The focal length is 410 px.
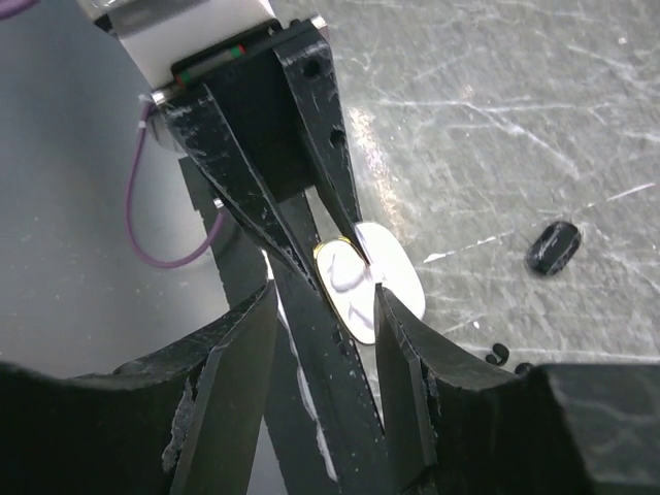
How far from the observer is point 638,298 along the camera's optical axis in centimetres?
45.3

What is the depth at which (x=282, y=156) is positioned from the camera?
0.704 feet

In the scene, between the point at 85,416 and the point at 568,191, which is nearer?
the point at 85,416

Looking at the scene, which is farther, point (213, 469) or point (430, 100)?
point (430, 100)

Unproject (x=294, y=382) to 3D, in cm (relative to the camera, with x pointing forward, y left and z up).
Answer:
(43.4, 4.6, -14.7)

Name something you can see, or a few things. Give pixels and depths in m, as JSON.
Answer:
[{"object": "table", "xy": [495, 124], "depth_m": 0.481}]

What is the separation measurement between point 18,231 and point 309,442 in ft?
1.328

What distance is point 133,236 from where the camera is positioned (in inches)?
17.98

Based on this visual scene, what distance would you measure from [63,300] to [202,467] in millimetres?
468

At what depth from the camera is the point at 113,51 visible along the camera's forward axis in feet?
1.615

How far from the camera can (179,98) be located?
15.8 cm

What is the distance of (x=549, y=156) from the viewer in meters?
0.476

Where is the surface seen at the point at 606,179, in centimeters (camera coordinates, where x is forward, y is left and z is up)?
(47.2, -31.7, 7.7)

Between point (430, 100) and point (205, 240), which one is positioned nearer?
point (205, 240)

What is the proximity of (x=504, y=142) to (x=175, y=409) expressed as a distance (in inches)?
19.52

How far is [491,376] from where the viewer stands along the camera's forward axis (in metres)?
0.070

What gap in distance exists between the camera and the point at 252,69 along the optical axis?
6.60 inches

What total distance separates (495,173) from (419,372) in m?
0.445
